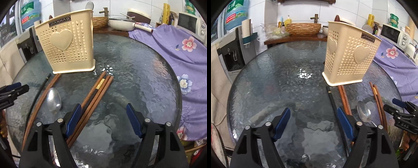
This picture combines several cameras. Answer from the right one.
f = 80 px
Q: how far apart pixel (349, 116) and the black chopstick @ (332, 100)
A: 85 mm.
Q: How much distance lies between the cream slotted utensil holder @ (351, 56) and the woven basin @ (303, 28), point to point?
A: 662 mm.
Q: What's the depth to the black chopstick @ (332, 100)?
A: 171 mm.
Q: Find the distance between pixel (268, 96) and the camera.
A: 168 mm.
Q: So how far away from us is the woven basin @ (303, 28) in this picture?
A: 581 mm.
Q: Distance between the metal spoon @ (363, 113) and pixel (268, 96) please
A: 218 mm.
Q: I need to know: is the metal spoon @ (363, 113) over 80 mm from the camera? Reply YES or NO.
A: YES.
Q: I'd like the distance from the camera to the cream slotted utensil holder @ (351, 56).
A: 154 mm.
